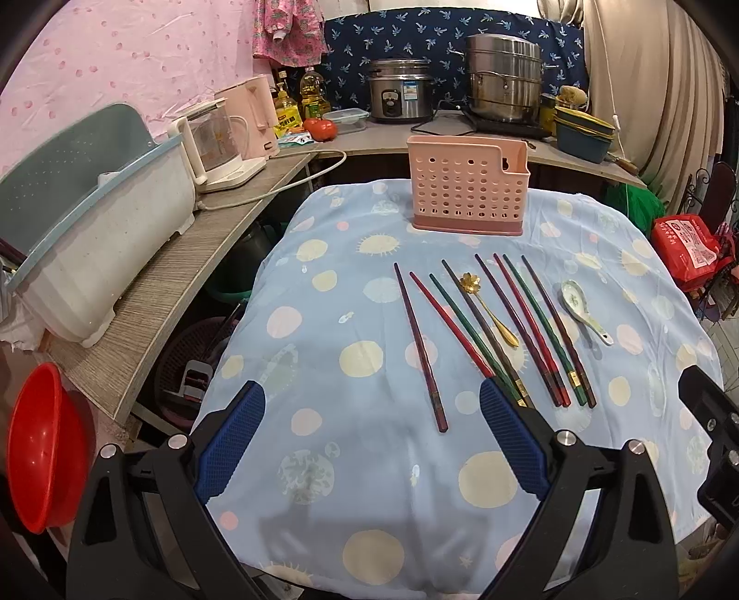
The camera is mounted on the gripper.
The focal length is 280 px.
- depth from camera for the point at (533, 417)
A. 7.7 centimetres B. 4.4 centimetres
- A
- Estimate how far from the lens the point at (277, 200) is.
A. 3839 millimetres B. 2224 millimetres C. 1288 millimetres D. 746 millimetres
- D
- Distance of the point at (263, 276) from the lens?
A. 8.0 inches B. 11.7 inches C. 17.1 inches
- C
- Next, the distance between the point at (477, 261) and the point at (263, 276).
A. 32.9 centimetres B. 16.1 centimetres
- A
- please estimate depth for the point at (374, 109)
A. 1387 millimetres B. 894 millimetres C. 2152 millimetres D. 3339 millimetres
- B
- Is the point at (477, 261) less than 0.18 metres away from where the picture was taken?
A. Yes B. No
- B
